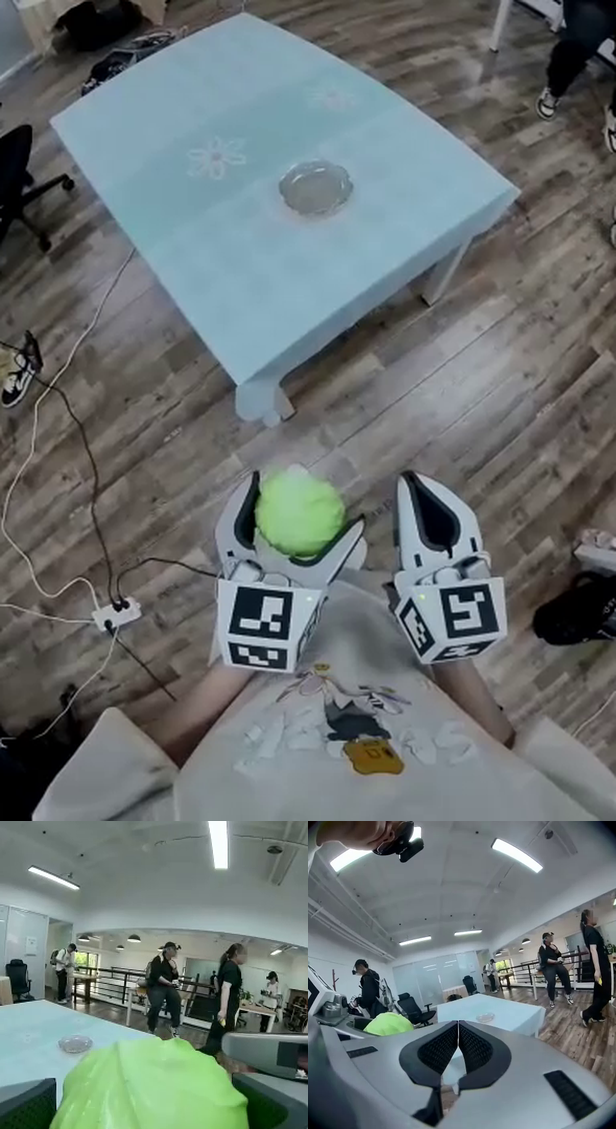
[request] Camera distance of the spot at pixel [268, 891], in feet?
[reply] 9ft
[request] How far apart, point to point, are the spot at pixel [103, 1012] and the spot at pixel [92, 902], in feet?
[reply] 10ft
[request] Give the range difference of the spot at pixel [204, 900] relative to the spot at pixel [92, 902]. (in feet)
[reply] -3ft
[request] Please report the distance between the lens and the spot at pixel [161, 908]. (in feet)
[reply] 12ft
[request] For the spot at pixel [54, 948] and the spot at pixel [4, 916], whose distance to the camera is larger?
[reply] the spot at pixel [54, 948]
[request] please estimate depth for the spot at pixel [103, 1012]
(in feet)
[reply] 11ft
